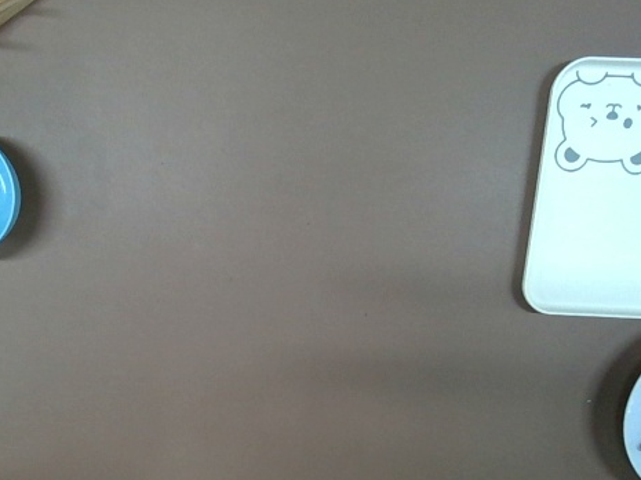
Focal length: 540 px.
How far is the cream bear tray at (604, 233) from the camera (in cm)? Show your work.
True span ≈ 27.0 cm
Opposite edges: (601, 58), (601, 315)
Apparent span = 315 - 58 = 257 px
Distance from the camera = focal length * true span / apparent span = 540 * 27.0 / 257 = 56.7 cm
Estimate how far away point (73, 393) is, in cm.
63.6
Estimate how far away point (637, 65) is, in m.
0.55
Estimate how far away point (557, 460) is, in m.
0.63
